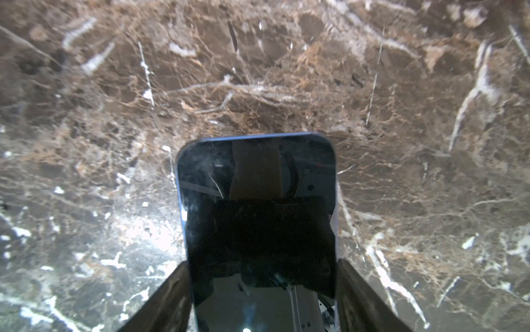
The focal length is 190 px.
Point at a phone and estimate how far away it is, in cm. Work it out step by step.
Position in the image: (251, 299)
Opposite edges: (184, 233), (335, 232)
Apparent size = √((335 − 184)² + (233 − 232)²) = 151 px
Physical size ≈ 7.6 cm
Depth = focal length × physical size / apparent size = 190 × 7.6 / 151 = 9.6 cm
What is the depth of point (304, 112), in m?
0.120
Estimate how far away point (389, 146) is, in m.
0.126
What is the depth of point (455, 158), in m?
0.131
